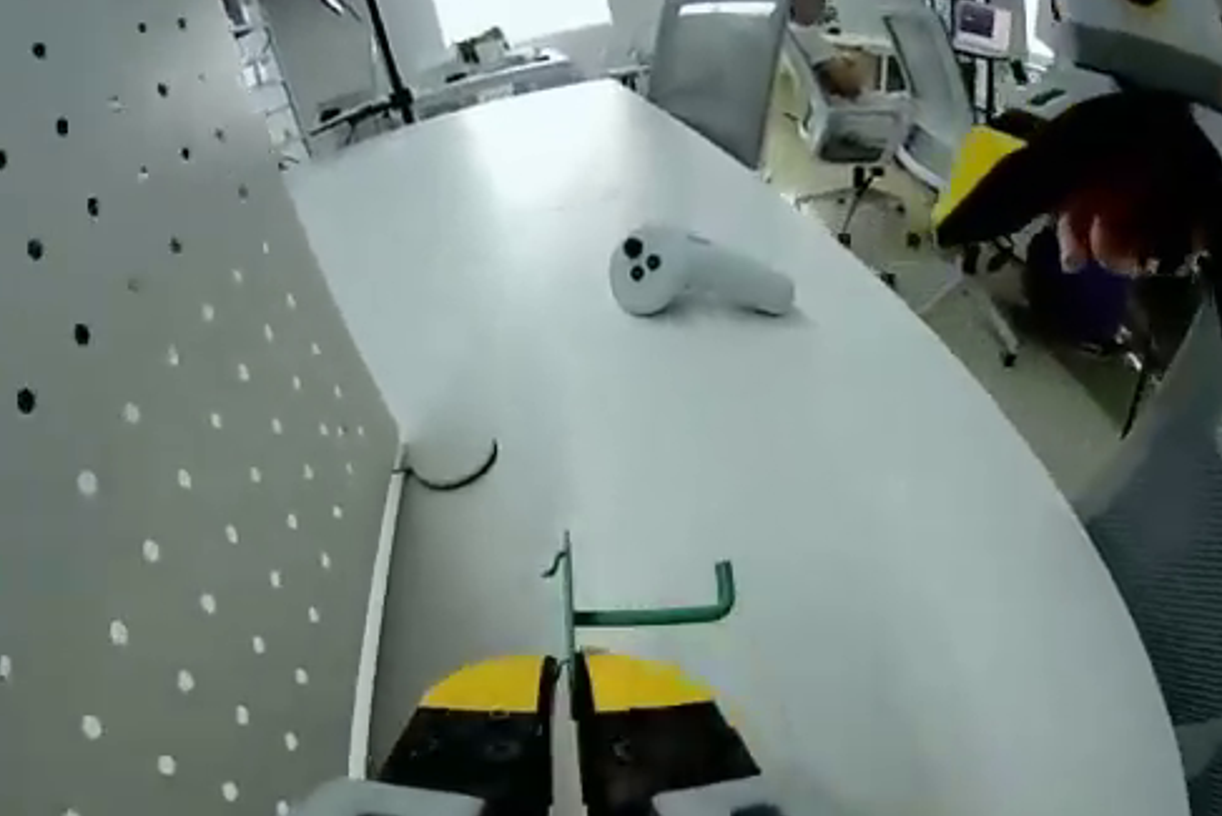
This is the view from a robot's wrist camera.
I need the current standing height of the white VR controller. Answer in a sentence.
The white VR controller rises 0.051 metres from the table.
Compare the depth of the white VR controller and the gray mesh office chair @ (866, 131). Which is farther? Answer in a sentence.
Depth comparison of the white VR controller and the gray mesh office chair @ (866, 131): the farther is the gray mesh office chair.
